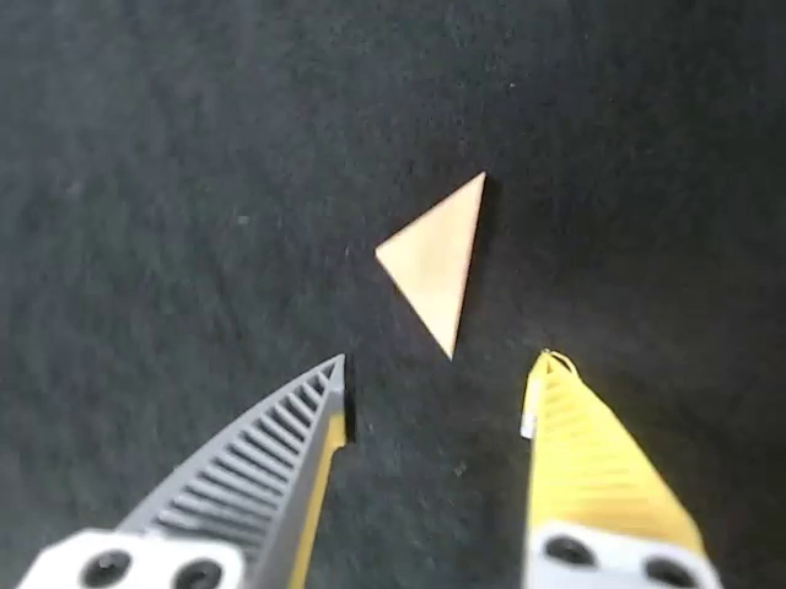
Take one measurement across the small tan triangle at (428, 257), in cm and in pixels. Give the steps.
Actual span ≈ 2.5 cm
Edge pixels: (376, 248), (469, 265)
Span in pixels = √((469 - 376)² + (265 - 248)²) = 95 px
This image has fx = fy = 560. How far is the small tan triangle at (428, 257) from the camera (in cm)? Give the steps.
Depth = focal length · actual span / span in pixels = 560 · 2.5 / 95 = 14.7 cm
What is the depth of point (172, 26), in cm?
15.0
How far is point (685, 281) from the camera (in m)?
0.140
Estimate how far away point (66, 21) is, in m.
0.154
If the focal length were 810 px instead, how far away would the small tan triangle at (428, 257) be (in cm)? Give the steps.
Depth = focal length · actual span / span in pixels = 810 · 2.5 / 95 = 21.3 cm
